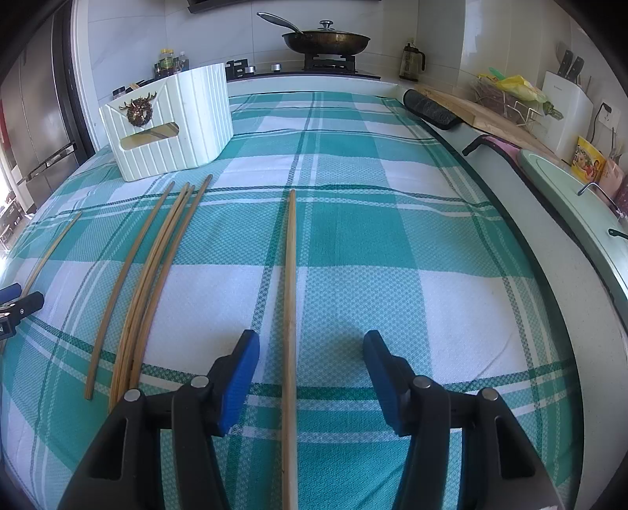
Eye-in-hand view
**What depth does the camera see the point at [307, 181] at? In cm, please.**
roughly 22.0cm

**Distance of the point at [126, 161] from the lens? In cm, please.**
roughly 22.5cm

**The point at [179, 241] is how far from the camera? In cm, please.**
roughly 16.9cm

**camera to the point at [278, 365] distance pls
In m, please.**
roughly 0.114m

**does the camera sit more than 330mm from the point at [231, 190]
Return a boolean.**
false

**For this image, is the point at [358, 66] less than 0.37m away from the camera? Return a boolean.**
false

